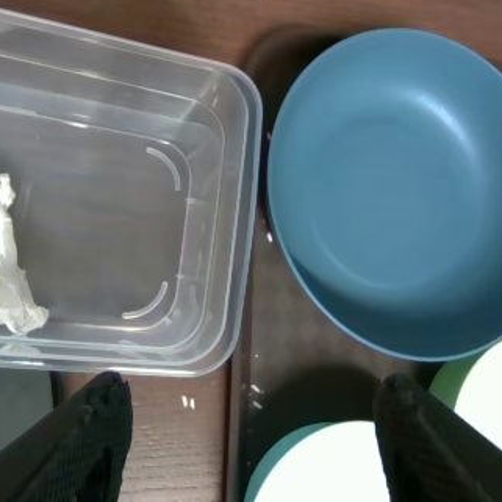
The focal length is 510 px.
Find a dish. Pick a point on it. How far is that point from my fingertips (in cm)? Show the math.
Where the fingertips would meet: pixel (246, 401), depth ≈ 9.5 cm
Dish: pixel (412, 191), depth ≈ 35.3 cm
Ahead = object depth - fingertip depth = 35.3 - 9.5 = 25.8 cm
Right of the fingertips ≈ 11.3 cm
Down from the fingertips ≈ -5.5 cm
Total distance = √(ahead² + right² + down²) = √(25.8² + 11.3² + (-5.5)²) = 28.7 cm
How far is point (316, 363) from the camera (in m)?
0.32
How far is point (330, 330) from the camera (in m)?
0.33
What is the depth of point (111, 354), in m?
0.28
